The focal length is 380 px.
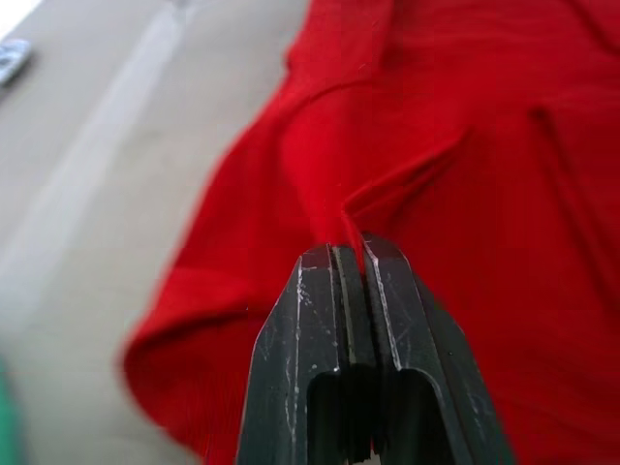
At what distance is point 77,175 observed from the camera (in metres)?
0.237

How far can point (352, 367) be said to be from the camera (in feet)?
0.193

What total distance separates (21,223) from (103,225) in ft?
0.241

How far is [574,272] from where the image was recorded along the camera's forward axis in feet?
0.334

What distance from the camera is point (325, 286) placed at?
2.68 inches

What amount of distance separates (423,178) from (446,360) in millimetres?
81

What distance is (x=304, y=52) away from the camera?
19.4 cm

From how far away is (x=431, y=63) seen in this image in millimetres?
176

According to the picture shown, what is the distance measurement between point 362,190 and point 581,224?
0.209 ft

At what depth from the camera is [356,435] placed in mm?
62

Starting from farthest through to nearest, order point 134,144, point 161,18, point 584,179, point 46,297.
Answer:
point 161,18
point 134,144
point 46,297
point 584,179

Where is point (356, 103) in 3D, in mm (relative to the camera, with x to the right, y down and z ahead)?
(18, -49, 149)

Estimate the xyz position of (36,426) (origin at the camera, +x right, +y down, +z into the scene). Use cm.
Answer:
(-9.0, 6.5, 12.3)

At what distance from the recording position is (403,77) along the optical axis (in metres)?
0.172

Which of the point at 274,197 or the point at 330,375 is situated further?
the point at 274,197

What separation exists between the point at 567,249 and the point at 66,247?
21.3 cm

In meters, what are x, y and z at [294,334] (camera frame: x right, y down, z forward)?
(-0.003, 0.017, 0.061)

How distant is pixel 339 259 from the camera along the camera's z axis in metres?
0.077

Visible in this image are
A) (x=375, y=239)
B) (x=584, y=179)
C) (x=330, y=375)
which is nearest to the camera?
(x=330, y=375)

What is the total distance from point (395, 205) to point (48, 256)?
0.579ft

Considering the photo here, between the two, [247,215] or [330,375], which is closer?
[330,375]

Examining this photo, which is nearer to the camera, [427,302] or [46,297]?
[427,302]
